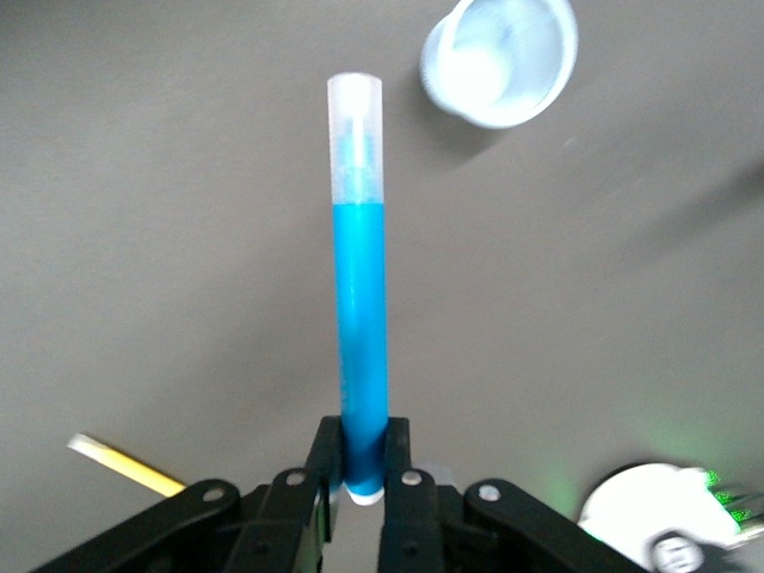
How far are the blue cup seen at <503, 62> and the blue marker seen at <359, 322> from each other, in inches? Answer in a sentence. The estimated distance from the blue marker seen at <359, 322> to the blue cup seen at <503, 62> is 13.4 in.
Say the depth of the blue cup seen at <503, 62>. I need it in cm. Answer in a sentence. The range from the camera to the blue cup seen at <503, 62> is 38.7 cm.
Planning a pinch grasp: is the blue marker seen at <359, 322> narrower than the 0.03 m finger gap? Yes.
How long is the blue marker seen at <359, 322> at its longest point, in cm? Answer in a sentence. In real life, the blue marker seen at <359, 322> is about 13.0 cm long.
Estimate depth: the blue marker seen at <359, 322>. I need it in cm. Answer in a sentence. From the lens, the blue marker seen at <359, 322> is about 13.6 cm away.
